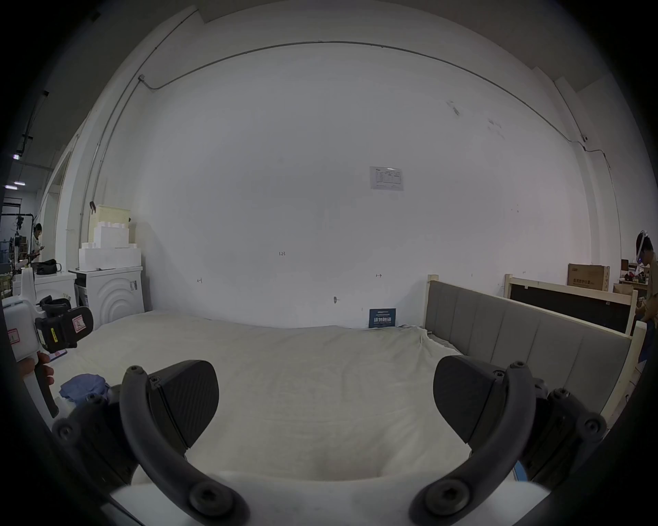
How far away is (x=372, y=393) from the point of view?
53.7 centimetres

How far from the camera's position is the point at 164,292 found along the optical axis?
122.6cm

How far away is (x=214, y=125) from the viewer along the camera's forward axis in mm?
1164

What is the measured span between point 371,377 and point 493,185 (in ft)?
5.632

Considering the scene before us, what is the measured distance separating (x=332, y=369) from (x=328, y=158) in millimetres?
1218

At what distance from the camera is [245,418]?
0.398m

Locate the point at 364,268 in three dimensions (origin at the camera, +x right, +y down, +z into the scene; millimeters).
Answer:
(217, 32, 1208)

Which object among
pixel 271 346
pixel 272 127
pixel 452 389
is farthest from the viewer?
pixel 272 127

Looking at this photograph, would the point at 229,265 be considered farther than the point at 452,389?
Yes

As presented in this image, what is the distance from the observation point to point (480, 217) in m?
1.182

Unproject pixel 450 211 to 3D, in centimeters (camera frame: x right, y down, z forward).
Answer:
(86.5, -37.2, 118.6)

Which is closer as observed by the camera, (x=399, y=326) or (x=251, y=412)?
(x=251, y=412)

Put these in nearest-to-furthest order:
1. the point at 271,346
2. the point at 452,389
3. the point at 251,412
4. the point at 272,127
the point at 452,389, the point at 251,412, the point at 271,346, the point at 272,127

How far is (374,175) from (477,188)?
2.847 ft

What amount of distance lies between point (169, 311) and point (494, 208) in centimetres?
273.0

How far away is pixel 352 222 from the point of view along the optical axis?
47.15 inches

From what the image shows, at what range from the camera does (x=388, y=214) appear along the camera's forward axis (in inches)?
46.97

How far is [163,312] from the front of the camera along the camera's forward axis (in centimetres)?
110.1

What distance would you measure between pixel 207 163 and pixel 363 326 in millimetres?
1653

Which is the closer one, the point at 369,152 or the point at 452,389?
the point at 452,389

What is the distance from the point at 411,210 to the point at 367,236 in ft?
1.168

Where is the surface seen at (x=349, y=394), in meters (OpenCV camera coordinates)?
(0.064, 0.427, 0.540)

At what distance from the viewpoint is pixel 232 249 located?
1210mm
